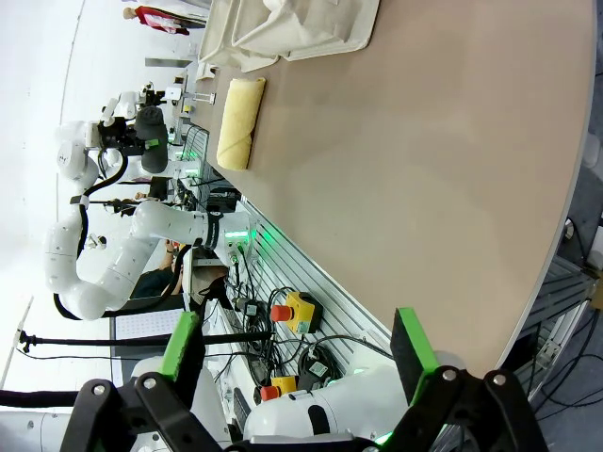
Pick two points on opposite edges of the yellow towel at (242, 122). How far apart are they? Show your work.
Actual span: about 7.6 cm
Endpoints: (222, 118), (255, 125)
Apparent span = sqrt((255 - 222)^2 + (125 - 118)^2) = 34 px
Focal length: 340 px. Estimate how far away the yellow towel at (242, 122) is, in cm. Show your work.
Depth = focal length * actual span / apparent span = 340 * 7.6 / 34 = 76.0 cm
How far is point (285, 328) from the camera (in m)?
0.899
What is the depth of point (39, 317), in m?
3.242
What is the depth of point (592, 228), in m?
0.758
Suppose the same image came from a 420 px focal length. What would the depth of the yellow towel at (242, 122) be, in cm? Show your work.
Depth = focal length * actual span / apparent span = 420 * 7.6 / 34 = 93.9 cm
